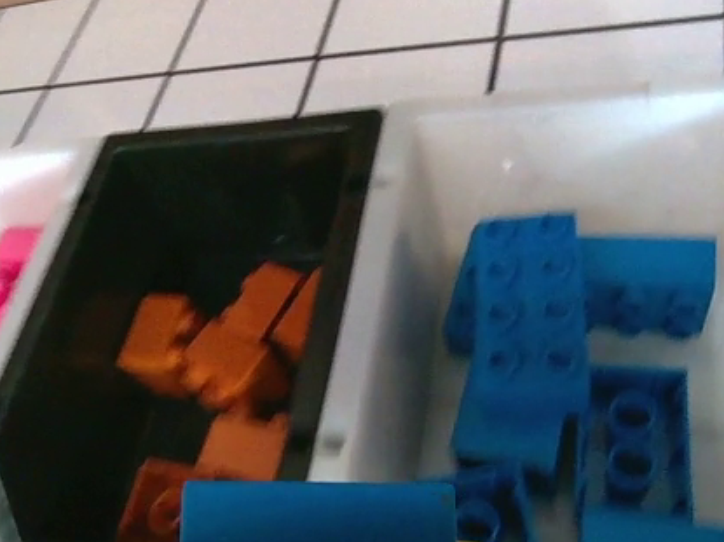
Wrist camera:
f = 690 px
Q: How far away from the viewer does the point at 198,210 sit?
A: 0.298 m.
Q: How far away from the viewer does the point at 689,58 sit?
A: 0.327 m.
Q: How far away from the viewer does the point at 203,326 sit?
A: 0.288 m.
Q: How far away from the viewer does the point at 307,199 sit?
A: 0.280 m.
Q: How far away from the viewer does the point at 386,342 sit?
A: 0.208 m.
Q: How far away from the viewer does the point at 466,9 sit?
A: 0.386 m.
